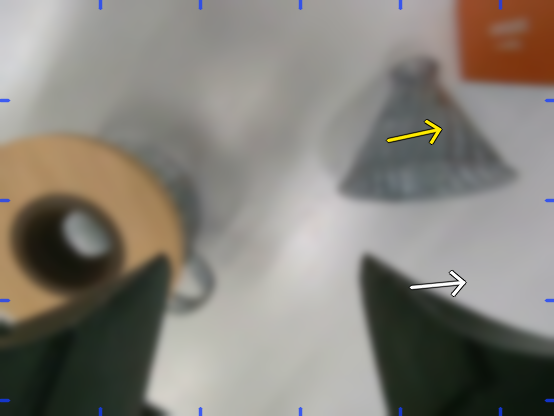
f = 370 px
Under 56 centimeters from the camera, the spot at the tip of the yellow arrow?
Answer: yes
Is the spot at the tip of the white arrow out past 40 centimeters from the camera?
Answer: no
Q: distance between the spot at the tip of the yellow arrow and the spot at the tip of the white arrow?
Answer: approx. 15.9 centimeters
